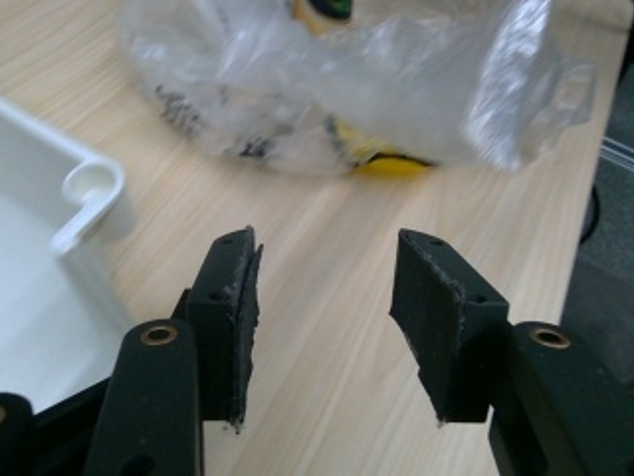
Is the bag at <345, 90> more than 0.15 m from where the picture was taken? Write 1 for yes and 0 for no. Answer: 1
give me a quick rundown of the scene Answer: Two black gripper jaws are held apart over a light wood-grain tabletop. A crinkled clear plastic bag with something yellow in it lies at the top, and part of a white plastic container shows on the left. Dark grey floor is visible past the table edge on the right.
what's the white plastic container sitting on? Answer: It's on the light wood-grain table.
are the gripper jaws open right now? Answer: Yes, there's a clear gap between the two jaws.
